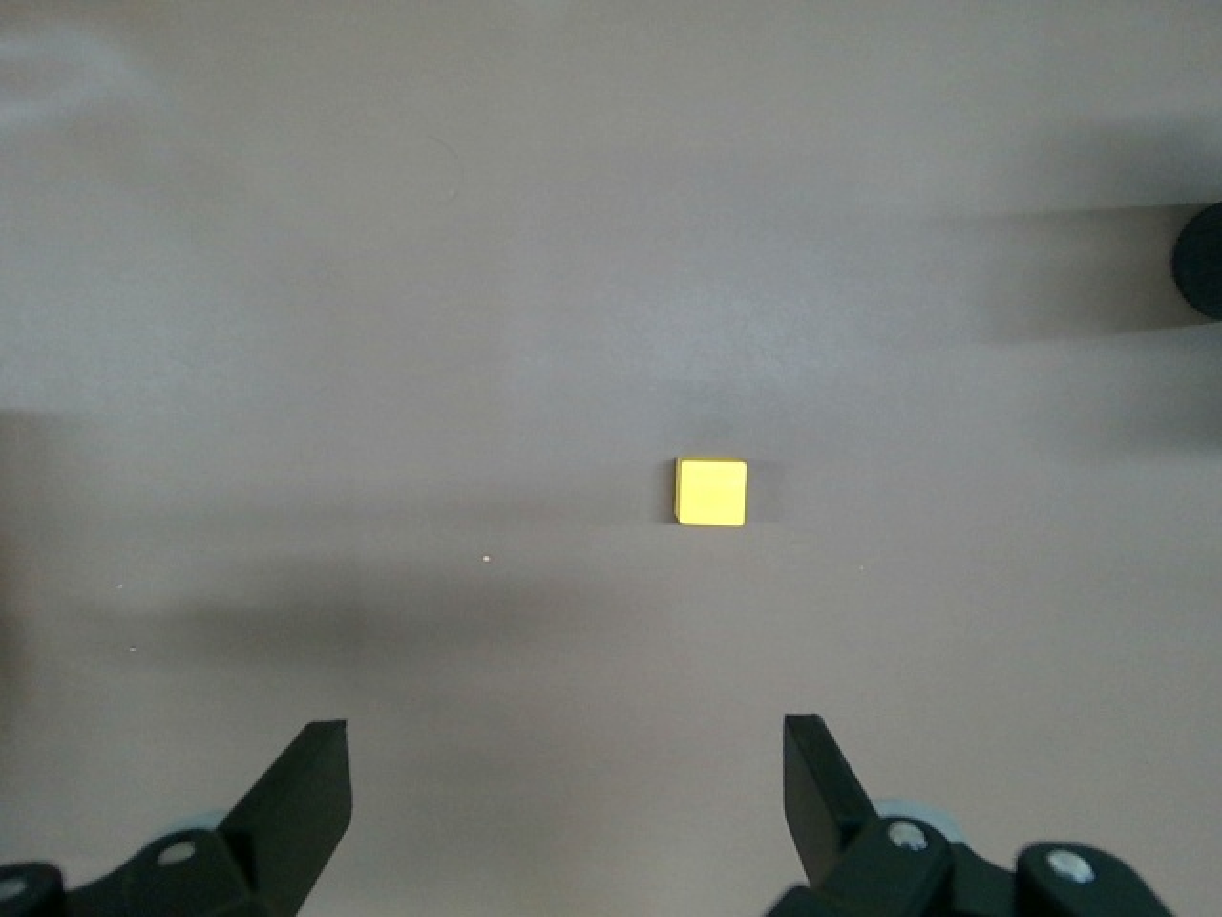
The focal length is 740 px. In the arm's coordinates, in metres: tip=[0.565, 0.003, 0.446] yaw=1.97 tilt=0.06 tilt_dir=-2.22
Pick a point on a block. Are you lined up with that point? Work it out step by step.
Block: pixel (711, 490)
Where the gripper would land: (615, 501)
Gap right in the picture ~ 0.073 m
Gap up in the picture ~ 0.015 m
Picture right, in the arm's axes = (cos(yaw), sin(yaw)) = (cos(1.97), sin(1.97)) = (-0.389, 0.921)
Picture up, in the arm's axes = (-sin(yaw), cos(yaw)) = (-0.921, -0.389)
Move = gap right * picture right + gap up * picture up = 0.073 * (-0.389, 0.921) + 0.015 * (-0.921, -0.389) = (-0.042, 0.061) m
New position = tip + move = (0.565, 0.003) + (-0.042, 0.061) = (0.523, 0.064) m
Length of the move = sqrt((-0.042)**2 + 0.061**2) = 0.074 m
Lined up (within 0.02 m)? 0.074 >= 0.02, so no
